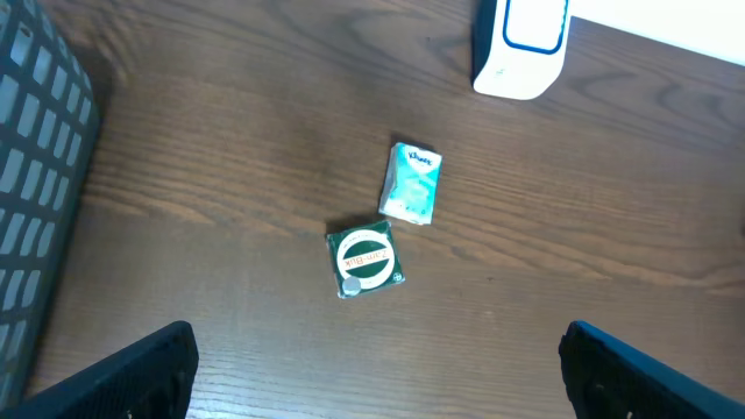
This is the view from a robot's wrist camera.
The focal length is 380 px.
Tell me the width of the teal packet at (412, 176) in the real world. 5.3 centimeters.
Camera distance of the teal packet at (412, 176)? 38.0 centimeters.
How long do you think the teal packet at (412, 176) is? 7.6 centimeters.
